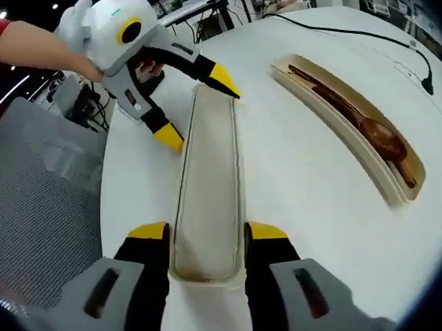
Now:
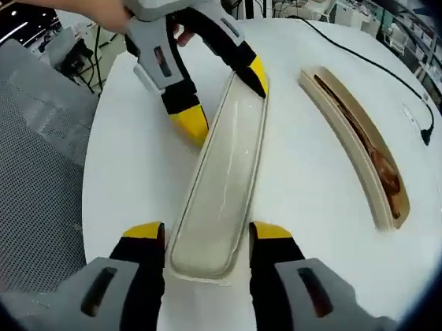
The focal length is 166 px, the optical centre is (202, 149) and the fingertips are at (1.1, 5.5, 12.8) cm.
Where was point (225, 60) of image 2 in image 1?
[192, 76]
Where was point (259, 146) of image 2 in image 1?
[235, 144]
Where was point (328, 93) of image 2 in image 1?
[305, 78]
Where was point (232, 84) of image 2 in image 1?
[198, 96]
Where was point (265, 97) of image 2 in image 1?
[239, 97]
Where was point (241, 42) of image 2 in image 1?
[196, 58]
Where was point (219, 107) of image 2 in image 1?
[189, 119]
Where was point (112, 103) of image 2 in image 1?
[117, 139]
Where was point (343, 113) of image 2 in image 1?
[321, 94]
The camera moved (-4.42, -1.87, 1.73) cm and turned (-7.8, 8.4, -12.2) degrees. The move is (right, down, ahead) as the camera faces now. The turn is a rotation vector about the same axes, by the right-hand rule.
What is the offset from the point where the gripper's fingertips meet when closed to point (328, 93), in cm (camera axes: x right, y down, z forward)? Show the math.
Same point in image 1: (305, 78)
Lens distortion: too large to triangulate
Depth by eye ≈ 17.3 cm
Right of the camera ≈ 17.8 cm
Down from the camera ≈ -7.9 cm
From the fingertips = (right, down, depth) − fingertips = (17.8, -7.9, 17.3) − (1.1, 5.5, 12.8) = (16.7, -13.4, 4.5) cm
If I closed now, would that point be between the fingertips? no
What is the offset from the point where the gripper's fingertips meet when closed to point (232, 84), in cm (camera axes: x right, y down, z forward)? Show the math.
Same point in image 1: (198, 96)
Lens distortion: small
With the camera's turn undone = (198, 96) rotated by (7.8, -8.4, 12.2) degrees = (187, 67)
Parallax in x = 187 − 232 = -45 px
Pixels from centre = 187 − 202 = -15 px
Depth = (focal length × move right − pixels from centre × move ahead) / parallax = (166 × (-4.42) − (-15) × 1.73) / (-45) = (-733.72 − (-25.95)) / (-45) = -707.77 / (-45) = 15.7 cm
Right of the camera ≈ 3.1 cm
Down from the camera ≈ -6.5 cm
From the fingertips = (right, down, depth) − fingertips = (3.1, -6.5, 15.7) − (1.1, 5.5, 12.8) = (2.0, -12.0, 2.9) cm
If I closed now, would that point be between the fingertips? no
